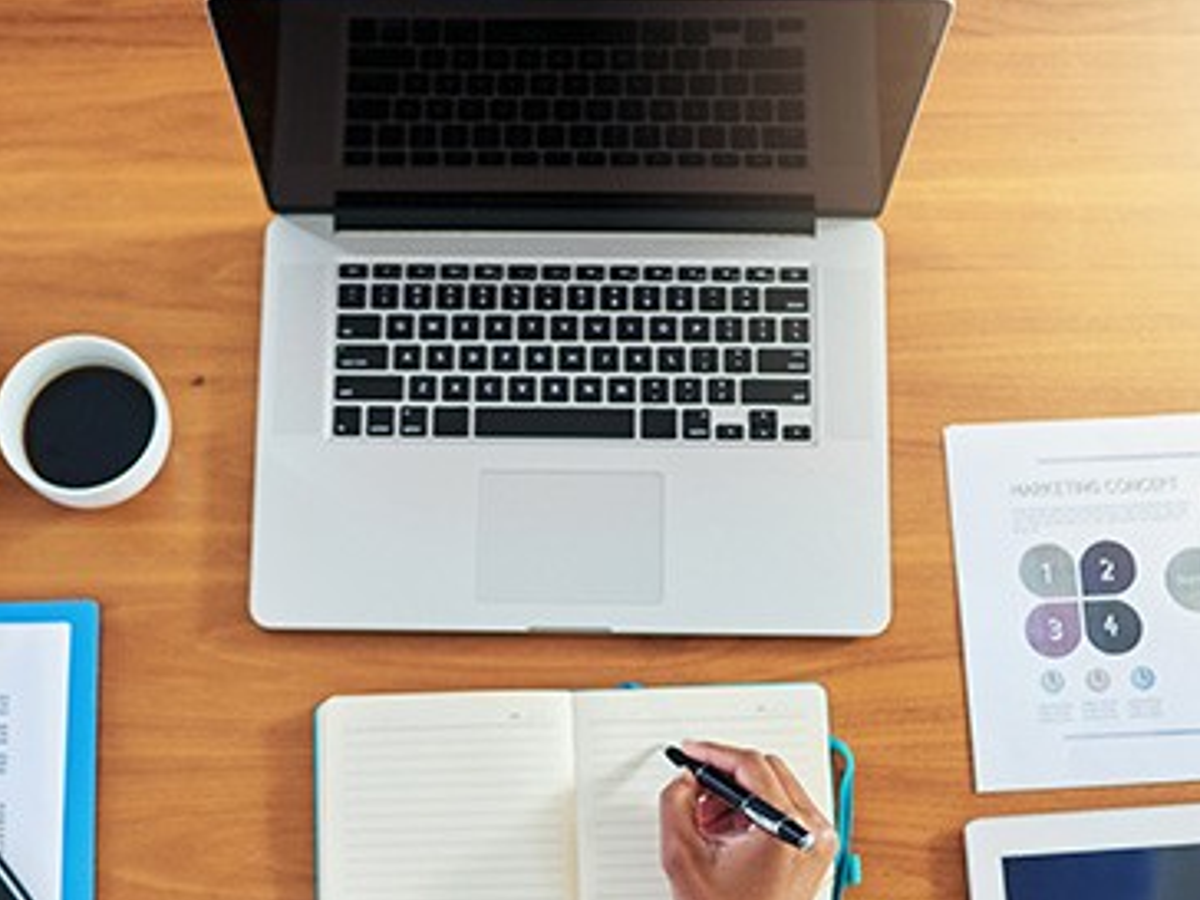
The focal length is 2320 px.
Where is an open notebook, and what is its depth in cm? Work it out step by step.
Pixel: (548, 852)
Edge pixels: (324, 819), (825, 891)
Size in the image = sqrt((825 - 324)^2 + (891 - 819)^2) = 506 px
True size: about 27.6 cm
Depth = focal length * true size / size in the image = 2320 * 27.6 / 506 = 126.5 cm
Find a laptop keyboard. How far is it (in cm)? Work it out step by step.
Pixel: (571, 351)
Edge pixels: (334, 347), (812, 354)
Size in the image = sqrt((812 - 334)^2 + (354 - 347)^2) = 478 px
True size: about 26.9 cm
Depth = focal length * true size / size in the image = 2320 * 26.9 / 478 = 130.6 cm
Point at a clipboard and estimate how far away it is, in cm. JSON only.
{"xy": [77, 871], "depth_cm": 127.4}
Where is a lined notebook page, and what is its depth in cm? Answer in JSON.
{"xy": [637, 888], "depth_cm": 125.8}
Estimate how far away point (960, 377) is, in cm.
131.7
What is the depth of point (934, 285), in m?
1.325
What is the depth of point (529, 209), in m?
1.295
